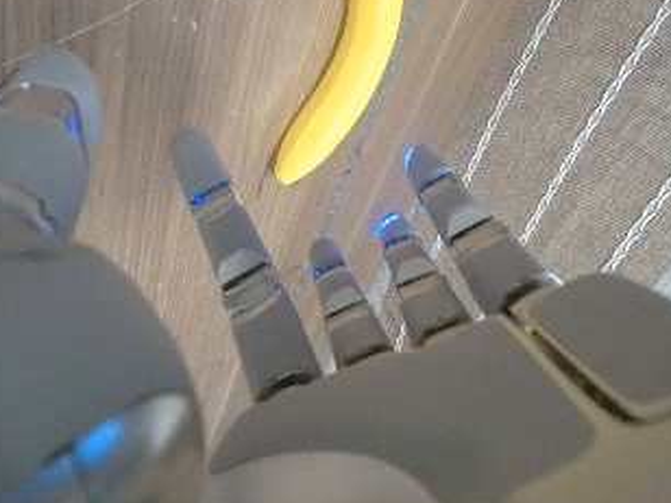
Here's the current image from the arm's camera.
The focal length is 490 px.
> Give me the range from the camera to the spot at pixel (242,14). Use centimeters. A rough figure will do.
25cm
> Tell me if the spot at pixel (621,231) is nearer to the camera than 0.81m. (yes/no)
yes
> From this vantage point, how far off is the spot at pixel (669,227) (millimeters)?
550mm
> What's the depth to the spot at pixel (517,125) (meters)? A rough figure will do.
0.62m
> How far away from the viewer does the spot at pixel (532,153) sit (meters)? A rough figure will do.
0.61m
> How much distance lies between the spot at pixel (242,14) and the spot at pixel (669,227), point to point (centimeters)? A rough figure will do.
54cm
